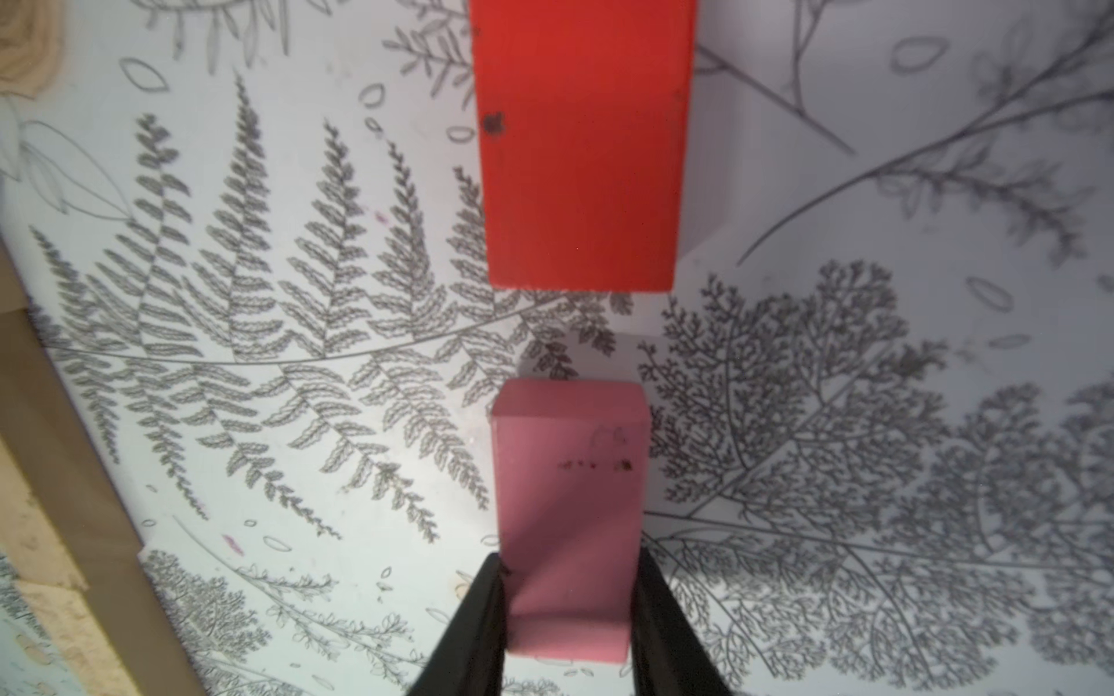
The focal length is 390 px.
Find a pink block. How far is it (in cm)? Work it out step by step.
Pixel: (570, 431)
Endpoints: (497, 514), (640, 524)
Size in the image = √((640 - 497)² + (524 - 514)²) = 143 px
True size ≈ 2.8 cm
Depth = focal length × true size / size in the image = 390 × 2.8 / 143 = 7.6 cm
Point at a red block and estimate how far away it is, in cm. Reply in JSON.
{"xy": [582, 66], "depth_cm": 5.3}
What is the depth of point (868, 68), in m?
0.061
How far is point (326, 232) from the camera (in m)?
0.082
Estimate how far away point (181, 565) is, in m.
0.127
